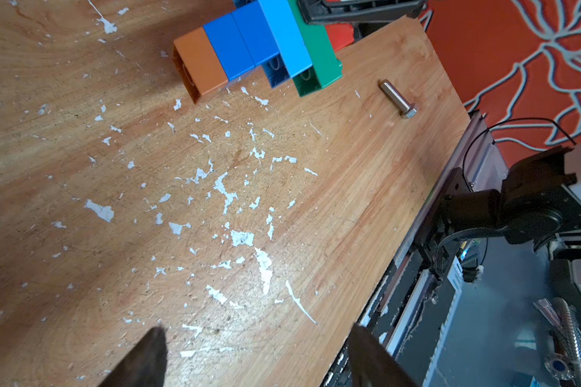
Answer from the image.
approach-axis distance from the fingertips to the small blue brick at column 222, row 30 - 13.2 cm
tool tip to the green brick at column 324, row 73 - 17.4 cm
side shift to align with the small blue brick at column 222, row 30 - left by 2.0 cm
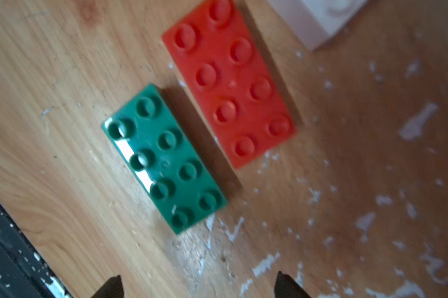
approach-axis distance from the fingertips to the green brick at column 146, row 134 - 2.9 cm
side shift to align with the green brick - left by 2.6 cm
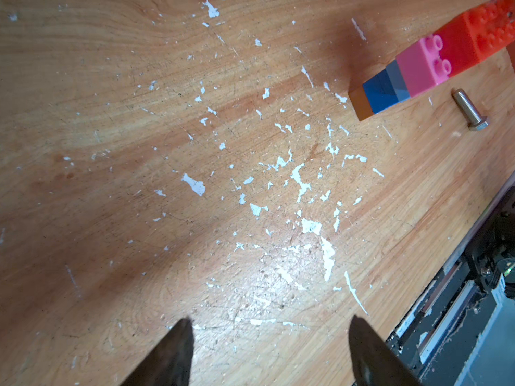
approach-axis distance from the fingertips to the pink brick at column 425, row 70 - 11.9 cm
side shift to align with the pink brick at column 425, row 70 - right by 11.0 cm
